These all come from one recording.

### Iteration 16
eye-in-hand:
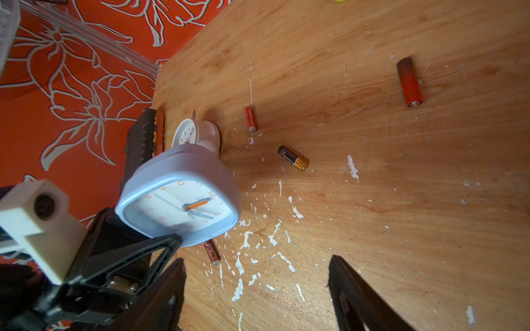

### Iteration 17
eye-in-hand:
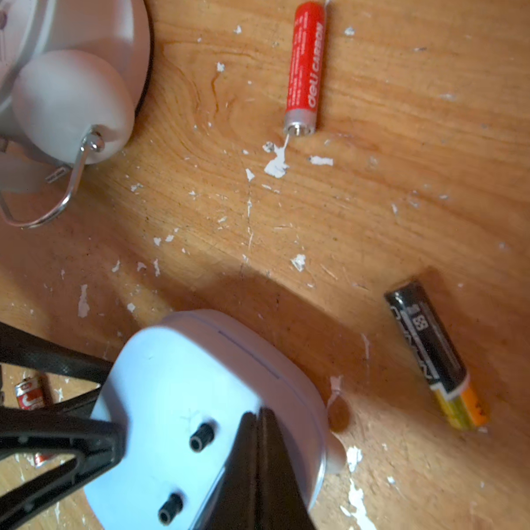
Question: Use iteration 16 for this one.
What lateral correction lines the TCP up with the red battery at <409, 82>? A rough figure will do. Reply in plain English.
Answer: About 152 millimeters right.

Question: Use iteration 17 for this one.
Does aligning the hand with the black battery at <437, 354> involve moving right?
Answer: Yes


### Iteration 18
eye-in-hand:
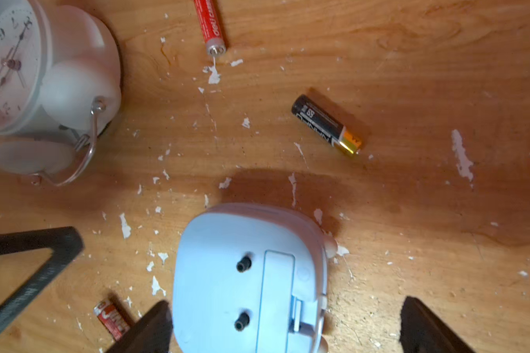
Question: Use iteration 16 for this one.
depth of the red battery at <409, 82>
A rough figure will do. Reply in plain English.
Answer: Somewhere near 189 millimeters.

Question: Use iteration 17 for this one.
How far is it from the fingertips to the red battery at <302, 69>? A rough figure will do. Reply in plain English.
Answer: Looks like 127 millimeters.


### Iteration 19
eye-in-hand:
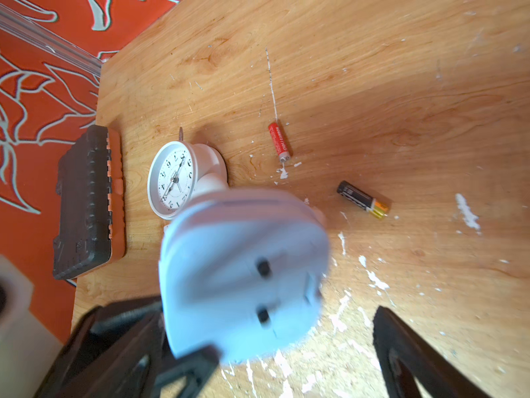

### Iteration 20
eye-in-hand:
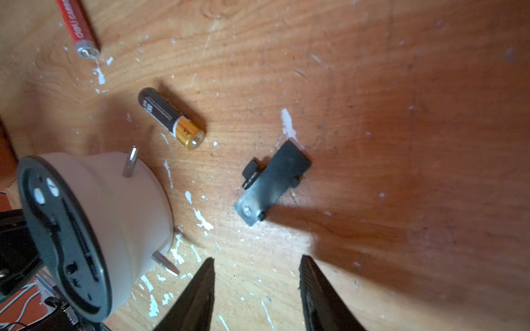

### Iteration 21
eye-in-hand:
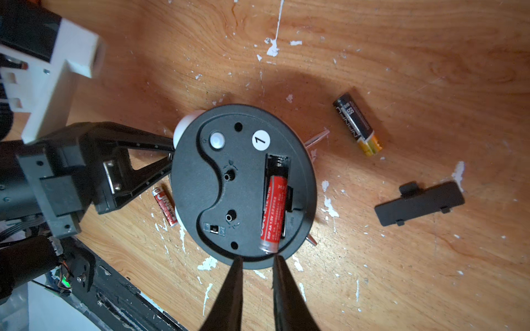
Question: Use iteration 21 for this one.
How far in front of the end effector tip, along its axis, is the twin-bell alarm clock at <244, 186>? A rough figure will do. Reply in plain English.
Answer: About 52 millimeters, forward only.

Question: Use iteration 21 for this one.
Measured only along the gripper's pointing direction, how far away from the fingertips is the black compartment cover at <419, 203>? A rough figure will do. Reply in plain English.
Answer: I'd say 53 millimeters.

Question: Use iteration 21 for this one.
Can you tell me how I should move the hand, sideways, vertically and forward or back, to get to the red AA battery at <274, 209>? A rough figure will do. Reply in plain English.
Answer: 9 millimeters right, 8 millimeters up and 33 millimeters forward, gripper frame.

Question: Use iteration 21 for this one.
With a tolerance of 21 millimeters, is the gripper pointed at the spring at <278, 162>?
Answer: No

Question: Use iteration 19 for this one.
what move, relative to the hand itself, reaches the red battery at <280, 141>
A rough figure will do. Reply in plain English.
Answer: Should be 8 millimeters right, 21 millimeters up and 203 millimeters forward.

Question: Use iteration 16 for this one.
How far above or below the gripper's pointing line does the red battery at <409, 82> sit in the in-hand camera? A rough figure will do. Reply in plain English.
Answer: Moving 70 millimeters up aligns it.

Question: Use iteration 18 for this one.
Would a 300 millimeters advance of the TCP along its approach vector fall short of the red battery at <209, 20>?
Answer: No

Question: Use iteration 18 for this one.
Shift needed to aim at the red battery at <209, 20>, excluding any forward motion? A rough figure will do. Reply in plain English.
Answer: Move the gripper 60 millimeters left and 90 millimeters up.

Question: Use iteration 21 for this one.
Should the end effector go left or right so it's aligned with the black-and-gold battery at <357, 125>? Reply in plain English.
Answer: Right!

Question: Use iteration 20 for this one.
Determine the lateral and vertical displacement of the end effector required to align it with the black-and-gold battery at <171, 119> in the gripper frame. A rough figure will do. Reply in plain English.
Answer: Shift 53 millimeters left and 59 millimeters up.

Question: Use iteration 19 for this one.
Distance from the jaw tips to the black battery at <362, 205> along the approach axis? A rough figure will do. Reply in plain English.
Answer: Looks like 121 millimeters.

